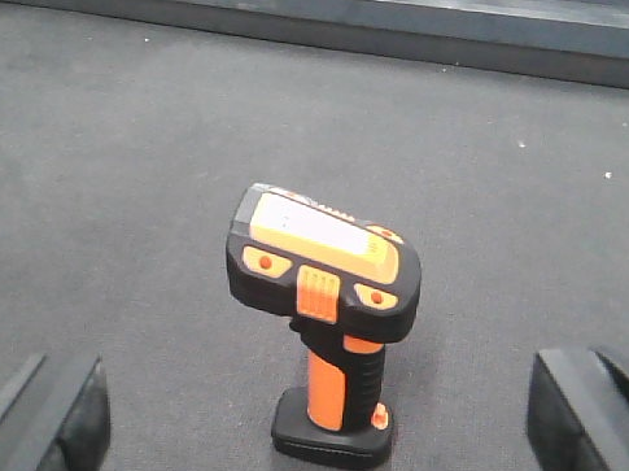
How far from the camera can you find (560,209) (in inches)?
25.06

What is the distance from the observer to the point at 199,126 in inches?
29.60

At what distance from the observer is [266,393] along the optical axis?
0.465 m

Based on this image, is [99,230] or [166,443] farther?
[99,230]

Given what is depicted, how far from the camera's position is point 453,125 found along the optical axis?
756 millimetres

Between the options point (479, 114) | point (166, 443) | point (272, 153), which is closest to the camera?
point (166, 443)

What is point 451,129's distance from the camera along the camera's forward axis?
2.465 feet

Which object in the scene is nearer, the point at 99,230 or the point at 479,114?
the point at 99,230

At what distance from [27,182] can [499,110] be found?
21.31 inches

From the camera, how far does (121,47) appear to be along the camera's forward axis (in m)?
0.914

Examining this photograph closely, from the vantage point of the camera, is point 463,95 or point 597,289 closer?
point 597,289

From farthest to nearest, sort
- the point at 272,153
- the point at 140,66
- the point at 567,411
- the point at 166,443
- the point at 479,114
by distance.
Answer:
the point at 140,66 → the point at 479,114 → the point at 272,153 → the point at 166,443 → the point at 567,411

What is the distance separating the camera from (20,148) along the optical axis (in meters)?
0.711

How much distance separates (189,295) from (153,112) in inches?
12.56

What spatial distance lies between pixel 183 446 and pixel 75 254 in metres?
0.228

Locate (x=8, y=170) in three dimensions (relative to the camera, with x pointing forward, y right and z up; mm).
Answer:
(679, -320, 68)

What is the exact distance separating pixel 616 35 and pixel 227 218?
0.540 meters

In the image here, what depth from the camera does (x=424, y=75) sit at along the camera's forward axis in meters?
0.856

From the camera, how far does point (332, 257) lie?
32.3 centimetres

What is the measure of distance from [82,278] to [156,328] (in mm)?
93

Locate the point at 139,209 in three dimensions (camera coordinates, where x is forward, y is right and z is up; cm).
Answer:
(62.8, -17.0, 2.5)

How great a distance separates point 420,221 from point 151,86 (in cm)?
41.3

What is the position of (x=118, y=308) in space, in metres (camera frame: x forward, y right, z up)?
(0.528, -0.159, -0.059)
